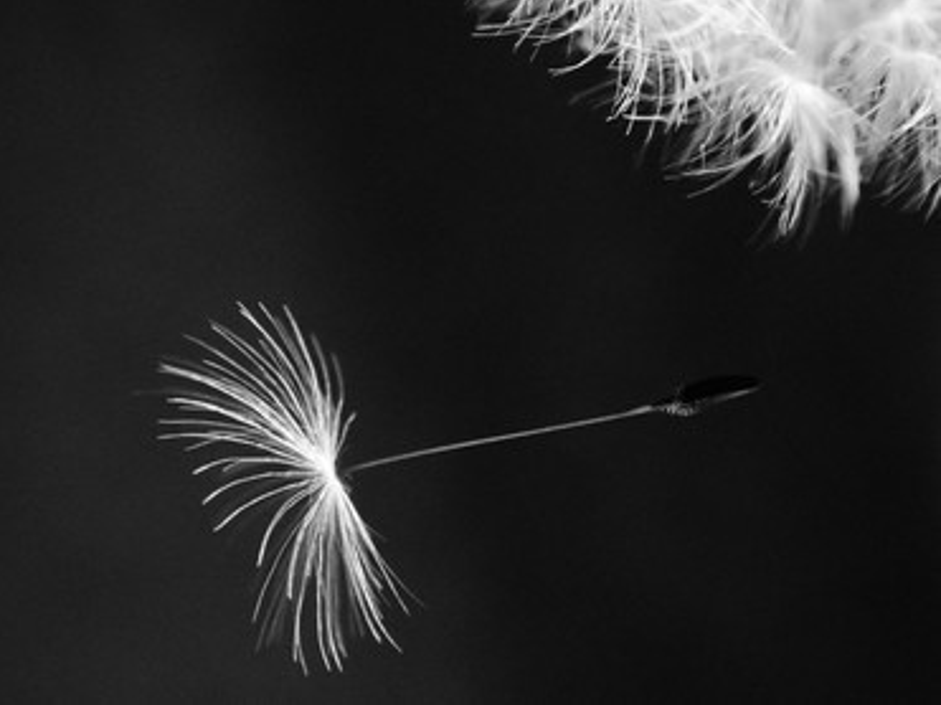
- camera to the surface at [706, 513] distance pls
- 5.9 cm
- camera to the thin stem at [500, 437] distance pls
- 5.4 cm
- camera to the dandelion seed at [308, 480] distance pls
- 5.5 cm
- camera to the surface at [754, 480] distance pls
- 6.0 cm
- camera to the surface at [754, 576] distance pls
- 5.9 cm
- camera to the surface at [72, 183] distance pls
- 5.8 cm
